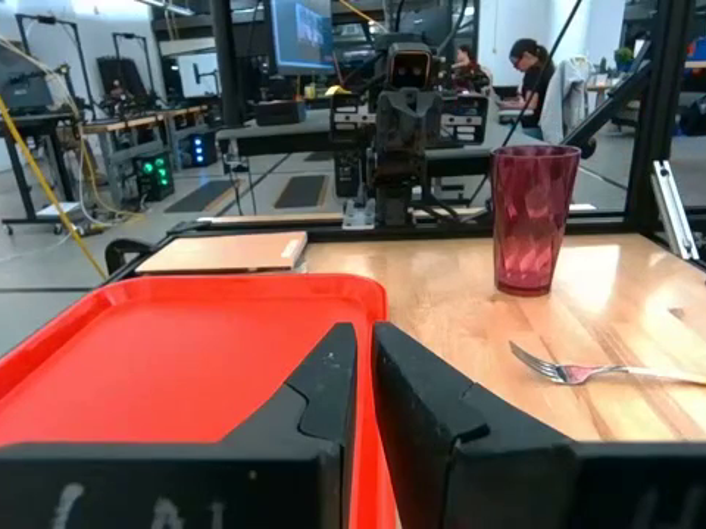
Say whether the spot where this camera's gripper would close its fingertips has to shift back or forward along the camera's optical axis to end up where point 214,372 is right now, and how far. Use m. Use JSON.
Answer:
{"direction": "forward", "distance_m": 0.324}

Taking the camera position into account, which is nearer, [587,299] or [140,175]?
[587,299]

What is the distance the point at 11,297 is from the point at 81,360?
298.6cm

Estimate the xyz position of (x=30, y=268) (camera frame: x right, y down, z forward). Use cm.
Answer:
(-233.2, 2.6, 326.0)

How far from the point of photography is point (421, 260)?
2.231ft

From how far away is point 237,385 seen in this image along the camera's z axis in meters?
0.41

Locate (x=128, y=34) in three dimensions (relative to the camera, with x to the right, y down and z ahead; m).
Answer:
(-2.454, -2.518, 5.031)

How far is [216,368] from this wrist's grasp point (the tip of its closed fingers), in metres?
0.36

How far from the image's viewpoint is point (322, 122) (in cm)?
115.2

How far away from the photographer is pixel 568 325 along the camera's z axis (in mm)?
491

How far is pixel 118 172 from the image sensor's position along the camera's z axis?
4334 mm

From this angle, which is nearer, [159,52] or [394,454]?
[394,454]

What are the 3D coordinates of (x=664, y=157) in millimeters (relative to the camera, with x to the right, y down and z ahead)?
(437, -150, 698)

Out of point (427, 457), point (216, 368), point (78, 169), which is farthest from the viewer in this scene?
point (78, 169)

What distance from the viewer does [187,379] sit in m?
0.42

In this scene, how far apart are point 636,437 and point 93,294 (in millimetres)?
550

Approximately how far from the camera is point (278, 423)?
0.06m

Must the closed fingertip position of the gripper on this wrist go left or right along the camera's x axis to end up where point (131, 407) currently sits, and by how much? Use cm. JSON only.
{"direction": "left", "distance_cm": 19.0}

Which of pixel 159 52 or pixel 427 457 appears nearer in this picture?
pixel 427 457

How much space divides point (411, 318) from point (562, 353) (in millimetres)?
152

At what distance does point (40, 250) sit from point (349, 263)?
3.84m

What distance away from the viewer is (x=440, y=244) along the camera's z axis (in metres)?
0.74

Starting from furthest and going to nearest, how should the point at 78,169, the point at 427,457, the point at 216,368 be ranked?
the point at 78,169 → the point at 216,368 → the point at 427,457

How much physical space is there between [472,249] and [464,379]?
2.156 feet

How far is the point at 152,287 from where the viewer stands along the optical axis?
584 mm

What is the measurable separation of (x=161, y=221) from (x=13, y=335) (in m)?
1.78

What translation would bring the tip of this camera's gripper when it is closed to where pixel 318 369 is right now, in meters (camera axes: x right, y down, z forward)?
(-0.008, -0.002, -0.030)
